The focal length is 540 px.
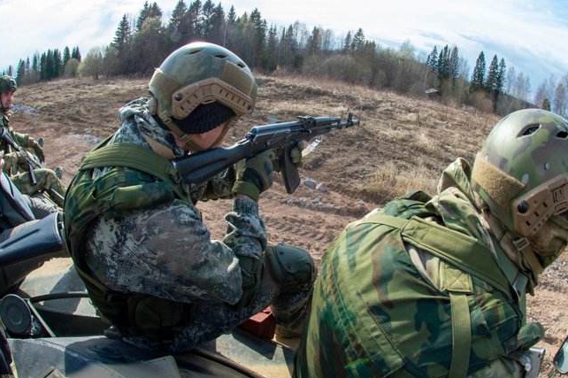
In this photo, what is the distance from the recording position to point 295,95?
20.4 meters

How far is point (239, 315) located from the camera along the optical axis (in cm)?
287

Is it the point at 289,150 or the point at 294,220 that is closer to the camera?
the point at 289,150

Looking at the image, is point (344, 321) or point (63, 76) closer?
point (344, 321)

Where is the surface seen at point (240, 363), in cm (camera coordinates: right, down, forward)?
(-24, 97, 299)

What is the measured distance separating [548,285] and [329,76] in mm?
25590

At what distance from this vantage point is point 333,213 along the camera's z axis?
1037cm

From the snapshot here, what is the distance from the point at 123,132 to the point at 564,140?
206 cm

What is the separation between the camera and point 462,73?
47806mm

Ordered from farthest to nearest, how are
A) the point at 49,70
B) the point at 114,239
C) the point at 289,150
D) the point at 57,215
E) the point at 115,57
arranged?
the point at 49,70 → the point at 115,57 → the point at 289,150 → the point at 57,215 → the point at 114,239

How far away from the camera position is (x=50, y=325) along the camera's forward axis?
334 centimetres

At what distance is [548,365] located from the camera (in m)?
6.05

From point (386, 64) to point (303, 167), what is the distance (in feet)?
95.8

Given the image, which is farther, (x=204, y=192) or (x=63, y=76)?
(x=63, y=76)

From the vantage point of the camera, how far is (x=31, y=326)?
2.68 metres

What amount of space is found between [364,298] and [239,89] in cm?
141

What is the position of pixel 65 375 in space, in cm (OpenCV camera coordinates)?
(-83, 71, 207)

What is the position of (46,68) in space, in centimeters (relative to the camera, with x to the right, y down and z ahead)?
(-2477, -1255, 5747)

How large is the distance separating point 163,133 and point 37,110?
68.5 ft

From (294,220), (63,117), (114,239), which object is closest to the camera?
(114,239)

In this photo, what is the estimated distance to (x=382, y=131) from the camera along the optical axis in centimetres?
1604

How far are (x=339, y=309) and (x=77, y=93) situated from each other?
24.8m

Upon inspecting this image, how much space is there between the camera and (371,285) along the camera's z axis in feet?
6.53
